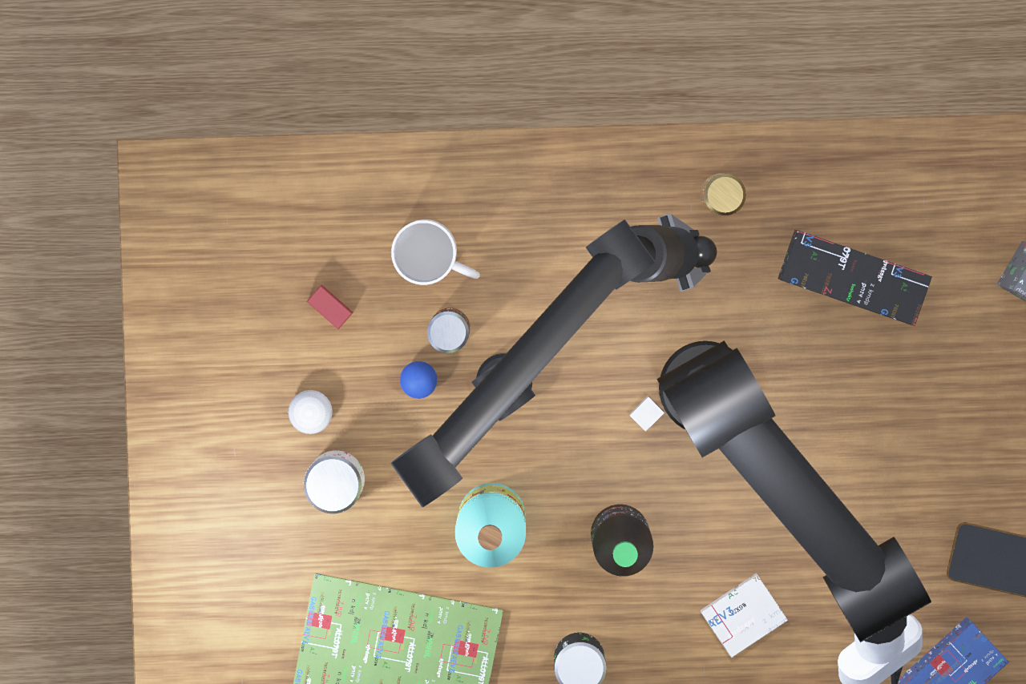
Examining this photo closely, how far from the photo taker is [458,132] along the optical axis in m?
5.467

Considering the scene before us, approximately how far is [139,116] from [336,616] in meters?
1.063

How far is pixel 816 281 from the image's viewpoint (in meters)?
5.407

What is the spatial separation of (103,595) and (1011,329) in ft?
5.015

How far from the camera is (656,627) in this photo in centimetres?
549.3

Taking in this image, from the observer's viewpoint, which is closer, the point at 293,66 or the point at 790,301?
the point at 790,301

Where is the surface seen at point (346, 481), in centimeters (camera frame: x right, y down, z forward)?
(-21.2, 17.8, 537.6)

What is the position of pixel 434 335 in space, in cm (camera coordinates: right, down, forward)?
(-9.9, -0.9, 534.4)

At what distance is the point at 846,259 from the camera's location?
17.736 feet

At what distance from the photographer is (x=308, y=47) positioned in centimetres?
622.1

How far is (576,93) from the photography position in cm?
622.3

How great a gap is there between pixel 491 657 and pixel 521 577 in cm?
11.1

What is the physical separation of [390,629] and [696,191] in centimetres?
69.3

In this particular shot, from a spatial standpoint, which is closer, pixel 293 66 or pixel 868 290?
pixel 868 290

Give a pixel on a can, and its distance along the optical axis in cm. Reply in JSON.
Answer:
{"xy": [448, 330], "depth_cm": 534.3}

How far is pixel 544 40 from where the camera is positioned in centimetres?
621.9

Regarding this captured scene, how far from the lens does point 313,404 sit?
542.9 cm
